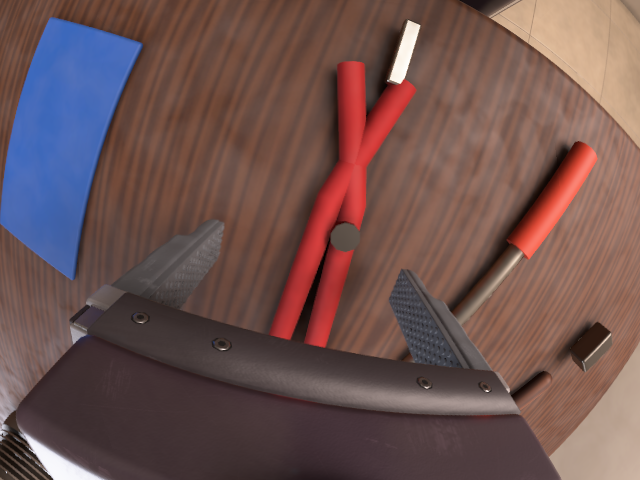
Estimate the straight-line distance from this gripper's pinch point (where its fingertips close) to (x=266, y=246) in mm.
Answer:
52

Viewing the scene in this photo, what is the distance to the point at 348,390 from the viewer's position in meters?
0.061

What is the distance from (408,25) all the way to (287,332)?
236 millimetres

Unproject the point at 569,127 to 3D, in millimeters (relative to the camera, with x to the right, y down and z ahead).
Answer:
(220, -99, 196)

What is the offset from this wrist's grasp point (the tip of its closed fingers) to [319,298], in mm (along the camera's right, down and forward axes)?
(6, 28, 36)

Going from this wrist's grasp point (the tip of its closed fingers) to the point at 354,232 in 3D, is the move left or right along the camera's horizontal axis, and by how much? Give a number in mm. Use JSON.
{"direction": "right", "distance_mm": 28}

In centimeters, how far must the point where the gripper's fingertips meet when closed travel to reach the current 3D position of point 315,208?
3.9

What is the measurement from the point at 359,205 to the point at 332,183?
2.3cm

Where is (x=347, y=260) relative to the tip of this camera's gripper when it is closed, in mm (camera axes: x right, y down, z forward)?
(25, 0, 26)

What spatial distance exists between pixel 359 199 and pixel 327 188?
0.022 meters

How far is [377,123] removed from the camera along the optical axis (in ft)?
0.596

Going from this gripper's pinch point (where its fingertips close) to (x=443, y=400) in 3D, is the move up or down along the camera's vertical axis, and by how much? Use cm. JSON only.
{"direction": "down", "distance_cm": 2.5}

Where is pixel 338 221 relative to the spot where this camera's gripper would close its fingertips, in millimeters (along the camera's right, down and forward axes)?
(18, -27, 20)

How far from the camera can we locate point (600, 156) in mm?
203

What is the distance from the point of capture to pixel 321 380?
6.2cm

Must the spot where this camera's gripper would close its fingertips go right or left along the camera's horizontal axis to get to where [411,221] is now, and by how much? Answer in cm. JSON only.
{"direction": "right", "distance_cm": 7.4}

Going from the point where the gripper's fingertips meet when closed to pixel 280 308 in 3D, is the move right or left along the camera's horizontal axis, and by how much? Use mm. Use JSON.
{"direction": "left", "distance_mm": 23}

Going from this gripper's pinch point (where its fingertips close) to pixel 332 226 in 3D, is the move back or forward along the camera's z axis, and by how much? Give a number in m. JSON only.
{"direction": "forward", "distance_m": 0.021}

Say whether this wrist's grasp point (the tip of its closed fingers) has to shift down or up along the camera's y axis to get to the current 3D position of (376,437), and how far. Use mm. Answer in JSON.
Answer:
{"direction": "down", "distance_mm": 23}

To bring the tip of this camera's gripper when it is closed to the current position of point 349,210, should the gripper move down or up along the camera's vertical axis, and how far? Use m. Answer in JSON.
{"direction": "up", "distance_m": 0.034}
